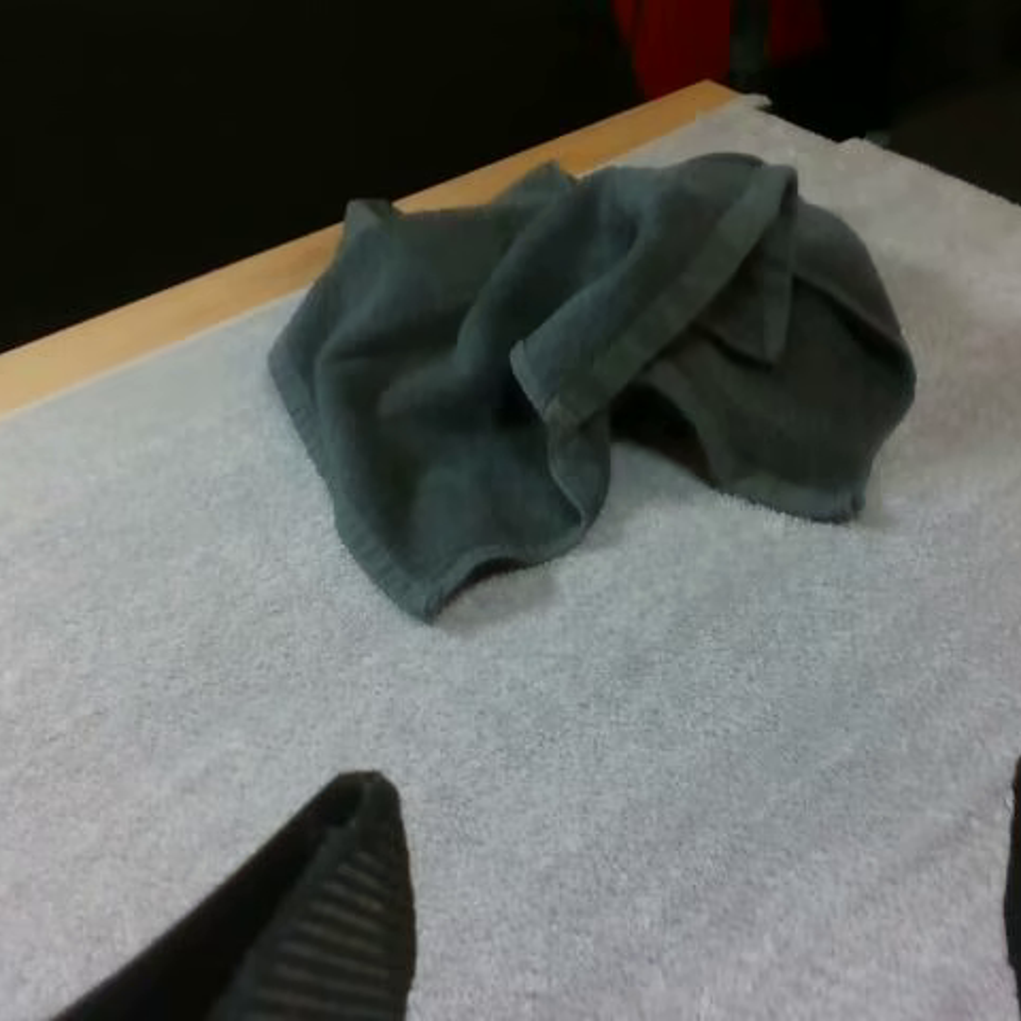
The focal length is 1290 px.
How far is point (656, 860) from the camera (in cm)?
42.5
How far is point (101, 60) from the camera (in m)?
0.718
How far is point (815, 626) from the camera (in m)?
0.500
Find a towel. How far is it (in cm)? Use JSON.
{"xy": [454, 362], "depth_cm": 56.7}
